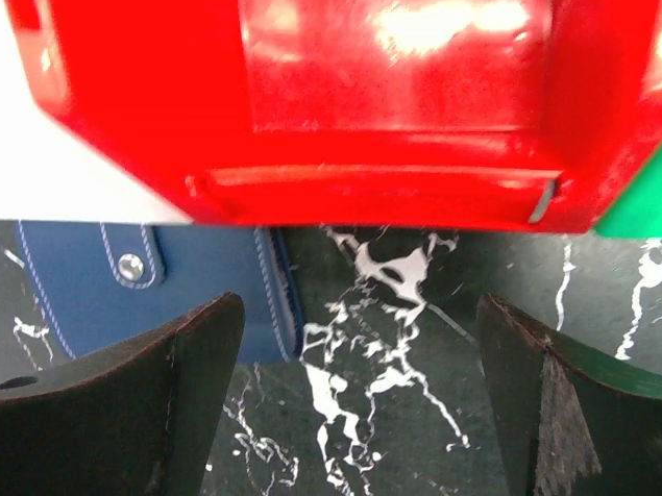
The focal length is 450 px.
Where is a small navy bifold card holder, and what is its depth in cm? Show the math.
Pixel: (120, 276)
Endpoints: (34, 288), (295, 296)
Size in the image = √((295 − 34)² + (296 − 288)²) = 261 px
Physical size ≈ 10.5 cm
Distance = focal length × physical size ÷ size in the image = 450 × 10.5 ÷ 261 = 18.1 cm
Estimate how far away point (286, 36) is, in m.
0.147
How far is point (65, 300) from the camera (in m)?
0.181
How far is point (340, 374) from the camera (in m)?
0.198
